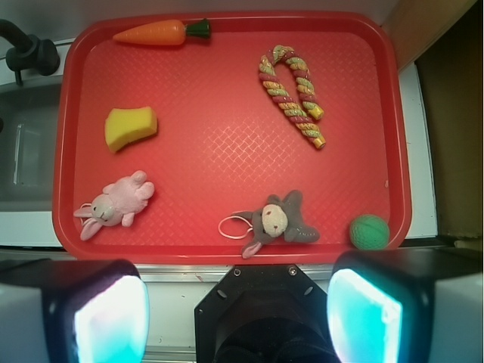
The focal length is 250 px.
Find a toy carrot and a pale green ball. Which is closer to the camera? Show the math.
Toy carrot: pixel (159, 31), depth: about 31.8 cm
Pale green ball: pixel (370, 231), depth: about 27.6 cm
Compare the depths: 27.6 < 31.8
Answer: pale green ball
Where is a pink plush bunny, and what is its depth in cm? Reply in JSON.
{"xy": [115, 204], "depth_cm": 29.1}
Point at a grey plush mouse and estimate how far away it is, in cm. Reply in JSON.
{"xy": [276, 220], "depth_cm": 27.3}
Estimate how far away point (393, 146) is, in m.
0.306
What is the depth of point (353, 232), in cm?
28.6
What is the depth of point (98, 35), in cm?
33.1
